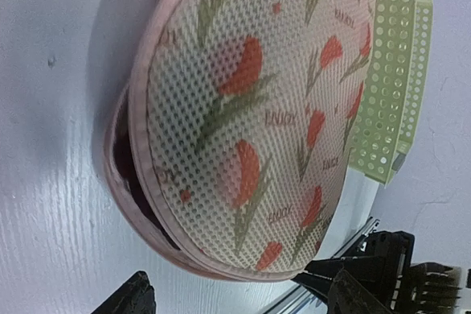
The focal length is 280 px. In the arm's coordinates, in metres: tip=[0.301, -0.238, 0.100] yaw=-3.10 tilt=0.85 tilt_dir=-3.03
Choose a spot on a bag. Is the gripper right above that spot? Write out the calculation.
Bag: at (227, 151)
Going straight down, the gripper lands at: (177, 242)
Gap right in the picture ≈ 0.031 m
Gap up in the picture ≈ 0.037 m
Picture right, in the arm's axes = (cos(yaw), sin(yaw)) = (cos(-3.10), sin(-3.10)) = (-0.999, -0.042)
Picture up, in the arm's axes = (-sin(yaw), cos(yaw)) = (0.042, -0.999)
Move = gap right · picture right + gap up · picture up = 0.031 · (-0.999, -0.042) + 0.037 · (0.042, -0.999) = (-0.029, -0.038) m
Target = tip + move = (0.301, -0.238) + (-0.029, -0.038) = (0.272, -0.276) m
Distance to move = √((-0.029)² + (-0.038)²) = 0.048 m
Lined up (within 0.02 m)? 0.048 ≥ 0.02, so no
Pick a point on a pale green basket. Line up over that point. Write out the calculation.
Pale green basket: at (382, 133)
Going straight down, the gripper lands at: (177, 242)
Gap right in the picture ≈ 0.297 m
Gap up in the picture ≈ -0.020 m, ignoring height (the point only appears above the landing spot because of the viewpoint)
Picture right, in the arm's axes = (cos(yaw), sin(yaw)) = (cos(-3.10), sin(-3.10)) = (-0.999, -0.042)
Picture up, in the arm's axes = (-sin(yaw), cos(yaw)) = (0.042, -0.999)
Move = gap right · picture right + gap up · picture up = 0.297 · (-0.999, -0.042) + (-0.020) · (0.042, -0.999) = (-0.298, 0.008) m
Target = tip + move = (0.301, -0.238) + (-0.298, 0.008) = (0.003, -0.230) m
Distance to move = √((-0.298)² + 0.008²) = 0.298 m
Already lined up (within 0.02 m)? 0.298 ≥ 0.02, so no
